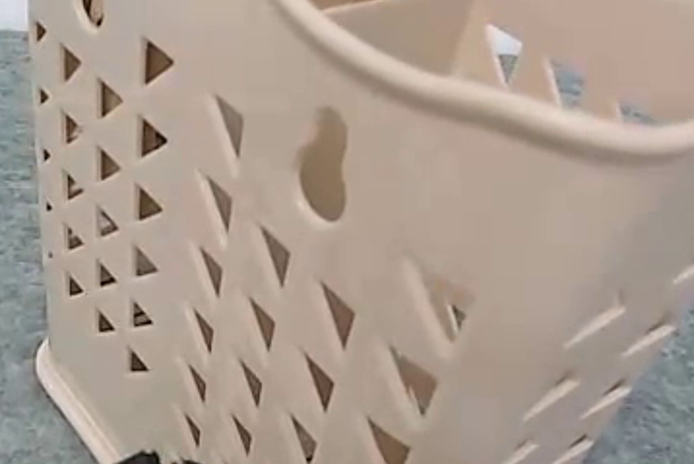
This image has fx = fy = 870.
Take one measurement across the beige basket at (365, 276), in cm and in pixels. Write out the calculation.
True span ≈ 13.7 cm
Edges: (34, 6), (665, 340)
Apparent span = √((665 - 34)² + (340 - 6)²) = 714 px
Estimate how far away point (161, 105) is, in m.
0.16
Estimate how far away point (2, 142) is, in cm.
35.0
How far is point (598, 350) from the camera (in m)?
0.13
